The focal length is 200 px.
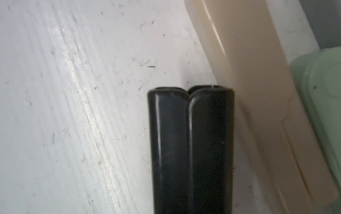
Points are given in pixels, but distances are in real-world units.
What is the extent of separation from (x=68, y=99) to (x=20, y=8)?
47 mm

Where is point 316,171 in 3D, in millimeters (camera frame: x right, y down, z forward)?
(80, 33, 99)

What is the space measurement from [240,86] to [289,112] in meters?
0.030

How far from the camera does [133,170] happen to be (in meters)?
0.123

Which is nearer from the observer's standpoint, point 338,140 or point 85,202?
point 338,140

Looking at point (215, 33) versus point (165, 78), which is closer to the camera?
point (215, 33)

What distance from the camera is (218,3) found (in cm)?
9.0

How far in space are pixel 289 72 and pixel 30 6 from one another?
0.135m

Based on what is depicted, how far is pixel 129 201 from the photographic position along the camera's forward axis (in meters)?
0.124

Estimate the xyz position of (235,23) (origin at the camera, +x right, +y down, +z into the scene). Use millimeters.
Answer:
(30, -35, 91)

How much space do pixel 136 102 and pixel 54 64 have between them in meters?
0.046

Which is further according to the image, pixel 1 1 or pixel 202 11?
pixel 1 1

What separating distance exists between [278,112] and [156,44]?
74 millimetres

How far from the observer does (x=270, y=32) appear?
0.299 ft

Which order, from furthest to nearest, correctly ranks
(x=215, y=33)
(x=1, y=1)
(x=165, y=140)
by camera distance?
1. (x=1, y=1)
2. (x=215, y=33)
3. (x=165, y=140)

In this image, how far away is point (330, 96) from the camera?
93 mm

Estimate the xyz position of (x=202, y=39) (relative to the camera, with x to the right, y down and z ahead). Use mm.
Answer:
(18, -33, 108)

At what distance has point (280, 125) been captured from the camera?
0.312 feet

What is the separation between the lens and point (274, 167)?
97 millimetres

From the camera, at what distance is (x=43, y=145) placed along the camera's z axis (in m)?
0.121

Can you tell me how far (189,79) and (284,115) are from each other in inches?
2.15

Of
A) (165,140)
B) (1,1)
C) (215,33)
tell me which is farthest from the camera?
(1,1)

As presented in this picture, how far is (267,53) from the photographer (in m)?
0.092
